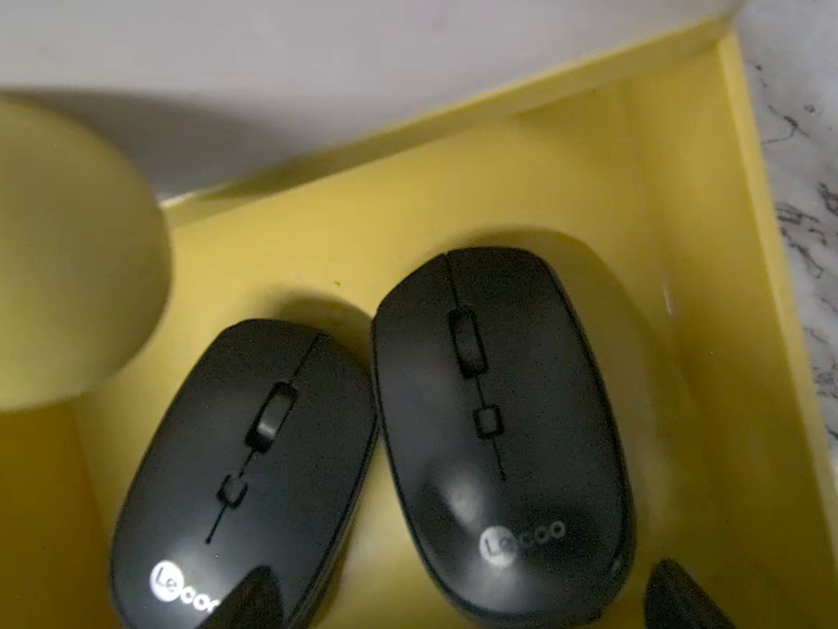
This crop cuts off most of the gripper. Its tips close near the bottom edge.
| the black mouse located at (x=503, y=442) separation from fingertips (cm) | 3.5 |
